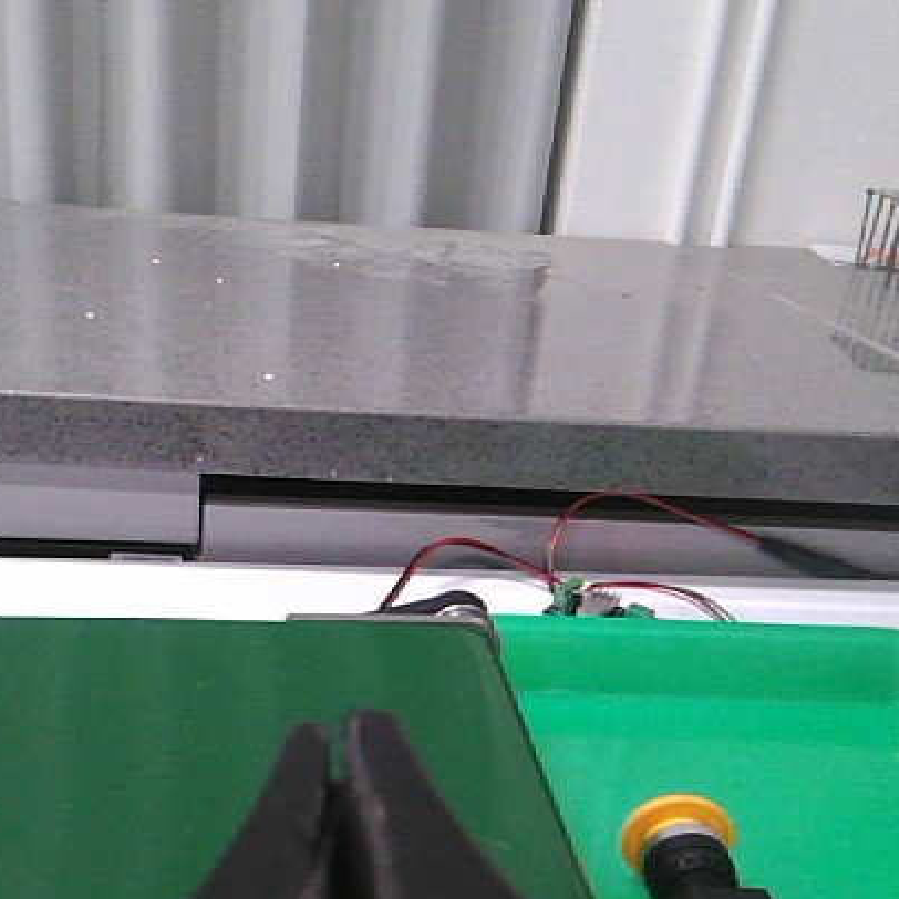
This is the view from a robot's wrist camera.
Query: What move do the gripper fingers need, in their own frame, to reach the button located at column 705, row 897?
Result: right: 4.4 inches, down: 6.3 inches, forward: 7.0 inches
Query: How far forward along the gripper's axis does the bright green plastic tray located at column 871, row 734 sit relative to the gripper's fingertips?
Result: around 12.4 inches
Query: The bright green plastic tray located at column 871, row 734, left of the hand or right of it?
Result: right
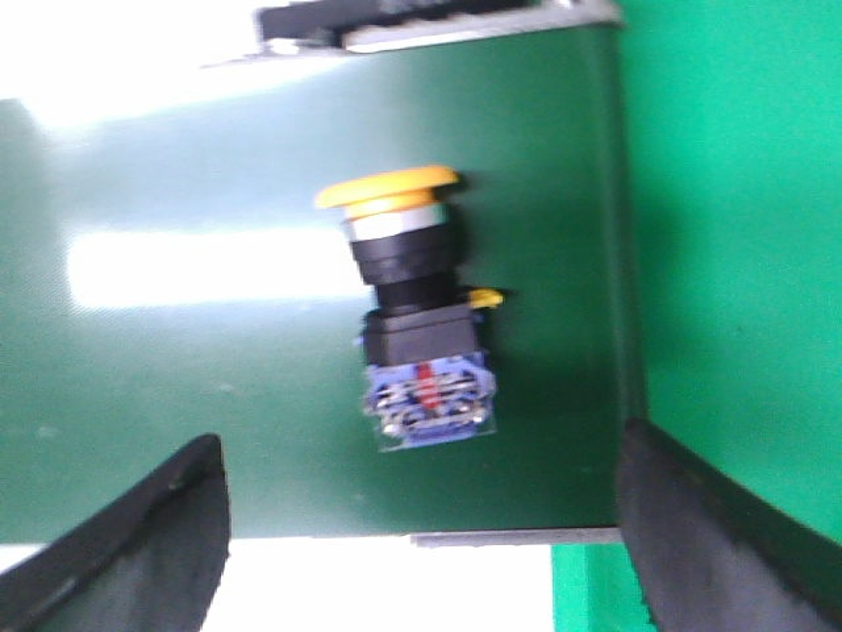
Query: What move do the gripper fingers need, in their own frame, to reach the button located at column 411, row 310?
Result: left: 0.2 inches, up: 0.3 inches, forward: 2.6 inches
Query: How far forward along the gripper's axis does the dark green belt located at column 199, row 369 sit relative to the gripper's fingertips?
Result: around 3.4 inches
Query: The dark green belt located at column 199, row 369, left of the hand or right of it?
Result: left
